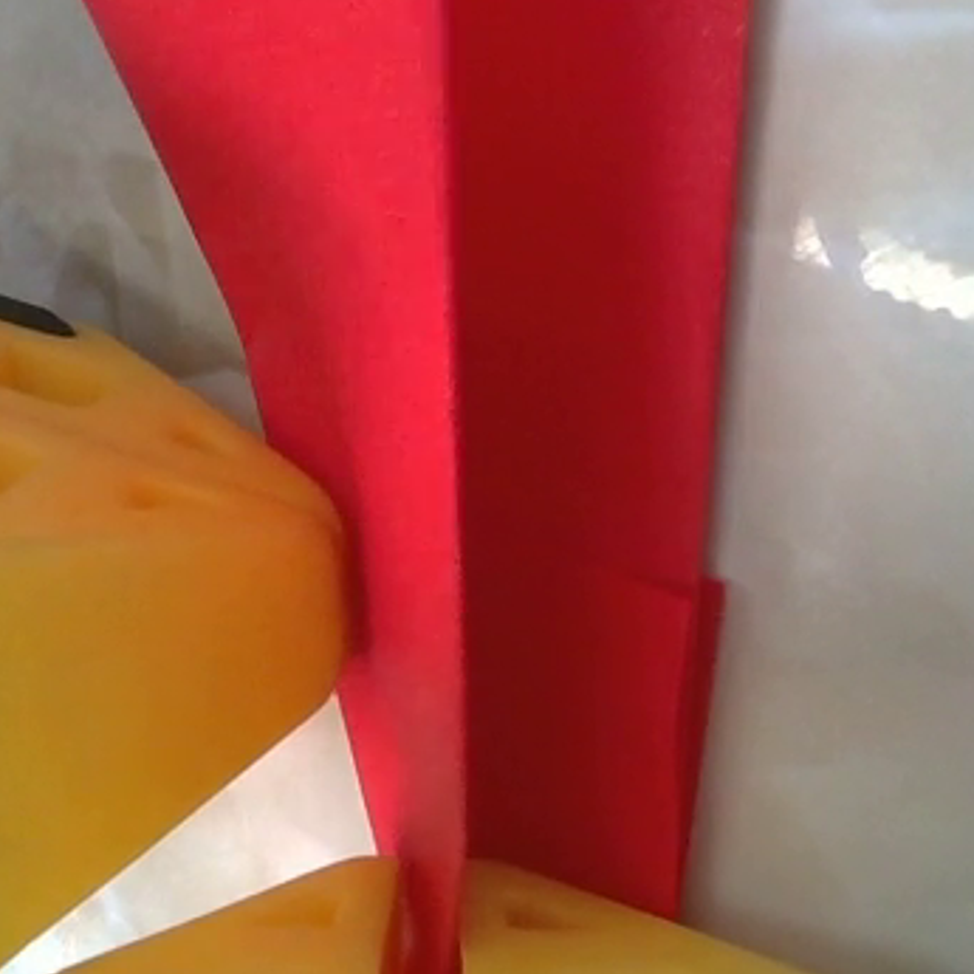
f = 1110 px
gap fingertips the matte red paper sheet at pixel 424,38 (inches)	3
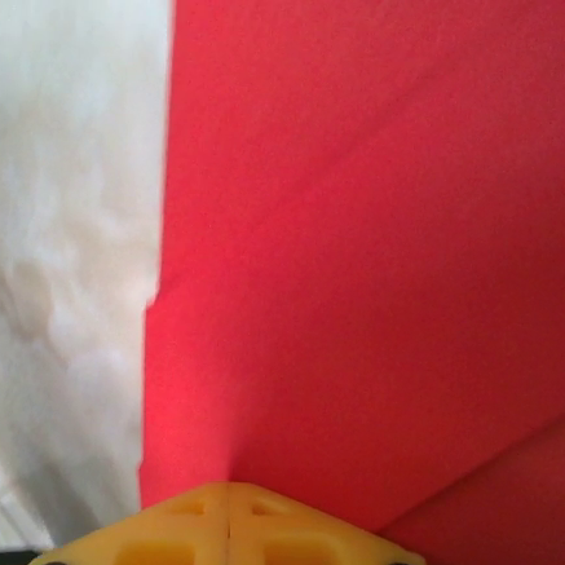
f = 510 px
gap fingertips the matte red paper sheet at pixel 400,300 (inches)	2
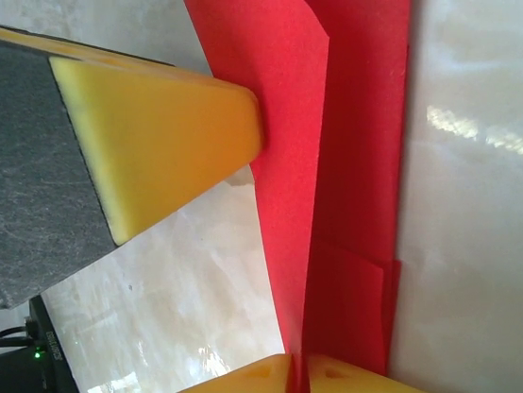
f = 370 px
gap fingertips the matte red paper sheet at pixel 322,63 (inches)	3
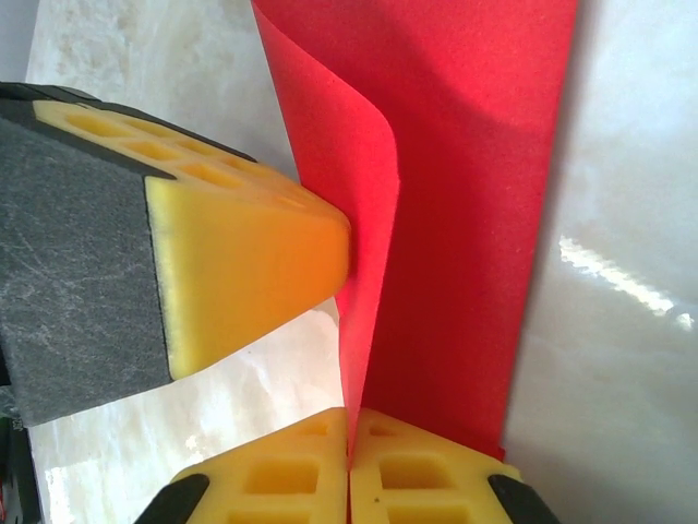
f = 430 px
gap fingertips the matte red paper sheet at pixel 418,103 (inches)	3
